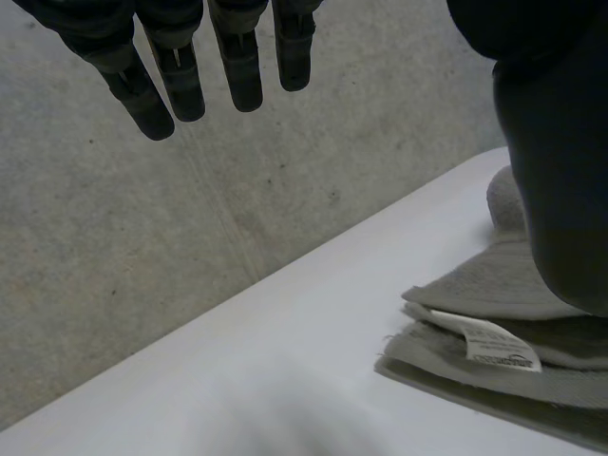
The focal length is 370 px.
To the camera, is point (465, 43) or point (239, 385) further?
point (465, 43)

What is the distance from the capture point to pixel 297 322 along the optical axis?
1.488ft

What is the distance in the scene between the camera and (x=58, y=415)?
48.4 cm

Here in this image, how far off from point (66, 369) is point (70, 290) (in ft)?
0.374

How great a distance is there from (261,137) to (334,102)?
0.580ft

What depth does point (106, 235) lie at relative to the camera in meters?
0.559

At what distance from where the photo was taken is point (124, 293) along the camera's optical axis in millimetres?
570

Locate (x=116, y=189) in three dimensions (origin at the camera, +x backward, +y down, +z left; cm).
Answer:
(-56.4, -6.3, 28.7)

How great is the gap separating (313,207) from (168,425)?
1.470 feet

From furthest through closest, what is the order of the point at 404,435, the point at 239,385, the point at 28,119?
the point at 28,119
the point at 239,385
the point at 404,435

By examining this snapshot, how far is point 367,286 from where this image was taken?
1.516ft

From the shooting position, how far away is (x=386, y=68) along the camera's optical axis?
31.36 inches

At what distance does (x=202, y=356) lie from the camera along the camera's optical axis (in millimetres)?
477

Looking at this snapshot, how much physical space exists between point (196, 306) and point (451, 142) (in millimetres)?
683

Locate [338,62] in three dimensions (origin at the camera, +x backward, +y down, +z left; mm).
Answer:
(-742, -338, -67)

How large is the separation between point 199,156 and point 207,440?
1.433 ft

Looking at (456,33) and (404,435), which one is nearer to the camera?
(404,435)

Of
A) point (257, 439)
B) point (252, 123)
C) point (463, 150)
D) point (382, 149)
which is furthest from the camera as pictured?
point (463, 150)

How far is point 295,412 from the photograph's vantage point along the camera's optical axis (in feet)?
1.011

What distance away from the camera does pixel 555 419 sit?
0.210m

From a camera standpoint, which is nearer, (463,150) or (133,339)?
(133,339)

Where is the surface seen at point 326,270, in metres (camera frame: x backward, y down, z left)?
(-0.578, 0.060, -0.033)

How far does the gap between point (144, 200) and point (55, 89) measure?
0.195 meters
